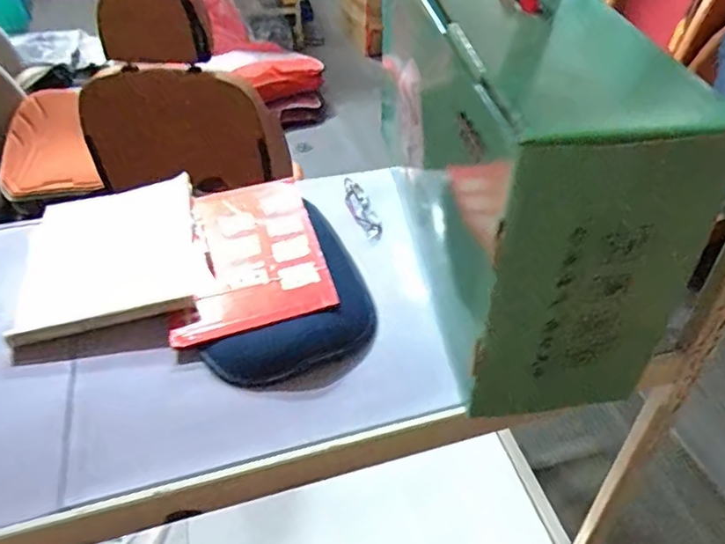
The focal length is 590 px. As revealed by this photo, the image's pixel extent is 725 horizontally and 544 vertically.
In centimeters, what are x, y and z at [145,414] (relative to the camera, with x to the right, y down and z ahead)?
(-23.2, 15.3, 65.2)

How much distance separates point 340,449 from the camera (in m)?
0.616

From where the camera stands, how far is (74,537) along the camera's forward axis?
58.0 centimetres

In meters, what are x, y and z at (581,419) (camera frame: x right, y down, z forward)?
(0.546, 0.368, 1.441)

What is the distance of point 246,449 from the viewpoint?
1.985 feet

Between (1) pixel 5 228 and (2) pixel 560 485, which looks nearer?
(1) pixel 5 228

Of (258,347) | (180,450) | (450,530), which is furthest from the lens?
(450,530)

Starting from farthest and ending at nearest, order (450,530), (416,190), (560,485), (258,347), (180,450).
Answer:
(560,485) → (450,530) → (416,190) → (258,347) → (180,450)

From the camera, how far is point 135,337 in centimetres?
73.0

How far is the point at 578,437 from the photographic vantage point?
1450 mm

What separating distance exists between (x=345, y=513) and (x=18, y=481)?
27.81 inches

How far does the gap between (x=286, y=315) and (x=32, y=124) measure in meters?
1.692

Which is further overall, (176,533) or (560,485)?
(560,485)

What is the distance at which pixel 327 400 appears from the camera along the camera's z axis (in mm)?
650

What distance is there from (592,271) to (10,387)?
628mm

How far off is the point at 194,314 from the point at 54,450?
0.198 metres

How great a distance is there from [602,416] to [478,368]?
3.314ft

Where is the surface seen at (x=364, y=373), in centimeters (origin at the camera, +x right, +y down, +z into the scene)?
(0.3, 11.7, 68.4)

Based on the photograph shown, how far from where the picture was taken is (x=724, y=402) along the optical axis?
153.1 centimetres

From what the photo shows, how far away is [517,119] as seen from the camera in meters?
0.437

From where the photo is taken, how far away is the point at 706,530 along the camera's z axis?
131.6 centimetres

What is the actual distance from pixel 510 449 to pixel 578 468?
0.444 metres
